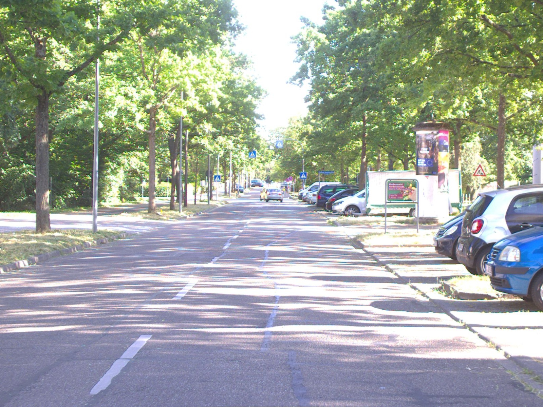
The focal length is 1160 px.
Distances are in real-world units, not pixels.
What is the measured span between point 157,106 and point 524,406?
61153 mm

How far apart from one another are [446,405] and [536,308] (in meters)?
6.90

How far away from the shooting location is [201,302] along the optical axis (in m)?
15.0

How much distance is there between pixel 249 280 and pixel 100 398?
10465 millimetres

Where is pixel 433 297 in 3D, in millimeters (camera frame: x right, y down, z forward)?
(2309, 1336, 16552)

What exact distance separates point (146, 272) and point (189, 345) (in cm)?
1017

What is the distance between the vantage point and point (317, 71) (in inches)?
2498

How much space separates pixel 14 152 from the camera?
2372 inches

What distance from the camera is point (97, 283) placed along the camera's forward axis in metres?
18.8

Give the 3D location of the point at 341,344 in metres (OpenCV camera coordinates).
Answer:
(0.69, 1.37, 11.41)

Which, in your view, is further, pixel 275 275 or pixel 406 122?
pixel 406 122

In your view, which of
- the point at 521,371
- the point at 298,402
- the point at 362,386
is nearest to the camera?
the point at 298,402

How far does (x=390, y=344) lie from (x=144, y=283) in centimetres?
769

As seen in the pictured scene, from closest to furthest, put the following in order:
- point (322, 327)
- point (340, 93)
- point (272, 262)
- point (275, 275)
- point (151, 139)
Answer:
1. point (322, 327)
2. point (275, 275)
3. point (272, 262)
4. point (340, 93)
5. point (151, 139)

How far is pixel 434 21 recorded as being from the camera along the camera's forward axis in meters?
34.1

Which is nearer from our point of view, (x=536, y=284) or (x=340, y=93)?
(x=536, y=284)

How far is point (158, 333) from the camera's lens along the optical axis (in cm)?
1207

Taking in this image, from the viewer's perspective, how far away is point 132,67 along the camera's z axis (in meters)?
58.4

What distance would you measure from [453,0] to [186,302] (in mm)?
16416

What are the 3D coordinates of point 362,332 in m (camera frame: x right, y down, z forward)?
(0.97, 1.37, 12.48)

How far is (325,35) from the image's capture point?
208 ft

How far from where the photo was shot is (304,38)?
6314 centimetres

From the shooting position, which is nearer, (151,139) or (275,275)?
(275,275)
